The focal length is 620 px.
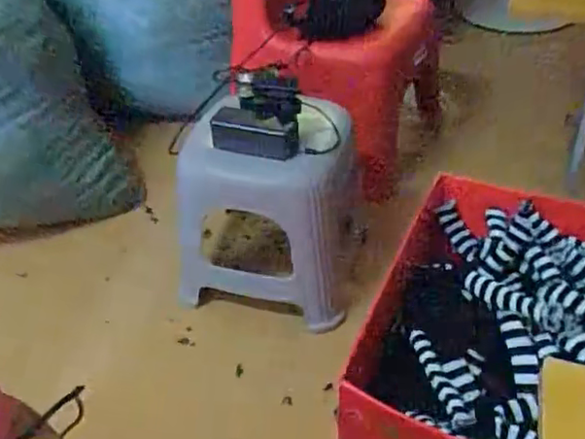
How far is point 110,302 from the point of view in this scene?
3.975 feet

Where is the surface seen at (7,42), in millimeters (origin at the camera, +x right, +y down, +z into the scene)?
(-610, -379, 1321)

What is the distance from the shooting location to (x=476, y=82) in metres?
1.43

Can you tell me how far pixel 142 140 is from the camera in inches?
56.82

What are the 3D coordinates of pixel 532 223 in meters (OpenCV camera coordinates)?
(0.288, 0.005, 0.743)

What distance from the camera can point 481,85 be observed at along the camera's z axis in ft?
4.72

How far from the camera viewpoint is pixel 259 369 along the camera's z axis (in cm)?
107.9

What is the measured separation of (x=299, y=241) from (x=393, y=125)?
0.52 meters

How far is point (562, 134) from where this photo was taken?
1452 millimetres

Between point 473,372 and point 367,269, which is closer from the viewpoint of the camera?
point 473,372

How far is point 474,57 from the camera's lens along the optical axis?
54.51 inches

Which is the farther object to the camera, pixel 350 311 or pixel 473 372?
pixel 350 311

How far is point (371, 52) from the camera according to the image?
129.0cm

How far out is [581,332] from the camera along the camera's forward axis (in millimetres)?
620

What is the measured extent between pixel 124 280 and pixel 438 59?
32.72 inches

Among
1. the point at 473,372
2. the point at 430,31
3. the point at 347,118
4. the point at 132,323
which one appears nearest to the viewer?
the point at 473,372

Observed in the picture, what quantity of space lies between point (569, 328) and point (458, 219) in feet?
0.79

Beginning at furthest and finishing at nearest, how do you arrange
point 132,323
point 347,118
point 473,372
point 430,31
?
point 430,31
point 132,323
point 347,118
point 473,372

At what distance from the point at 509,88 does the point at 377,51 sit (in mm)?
351

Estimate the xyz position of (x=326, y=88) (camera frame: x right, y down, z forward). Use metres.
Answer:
(0.075, -0.285, 1.345)

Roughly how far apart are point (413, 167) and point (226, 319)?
736 millimetres

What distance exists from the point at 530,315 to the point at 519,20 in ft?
3.19
